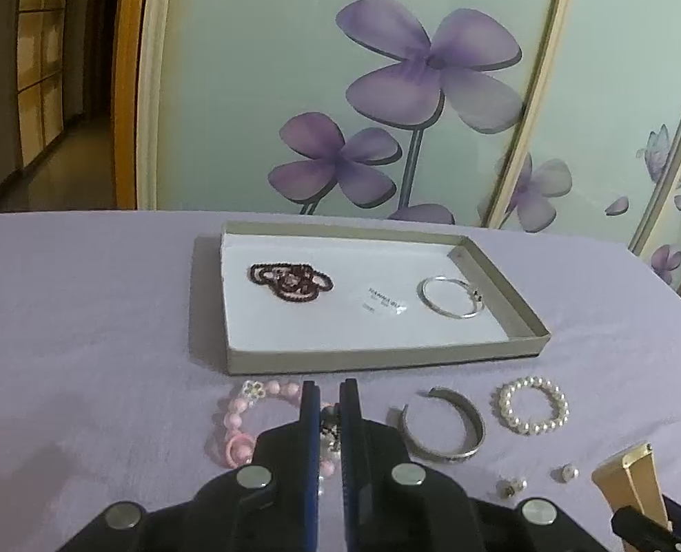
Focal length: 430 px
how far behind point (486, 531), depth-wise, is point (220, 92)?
Roughly 0.638 m.
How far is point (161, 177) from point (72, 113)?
Roughly 3.109 m.
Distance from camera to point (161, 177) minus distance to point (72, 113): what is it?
Roughly -2.123 m.
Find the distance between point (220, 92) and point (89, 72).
Roughly 3.291 m.
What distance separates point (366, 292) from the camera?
Roughly 0.414 m.
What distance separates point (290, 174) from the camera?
Roughly 0.839 m.
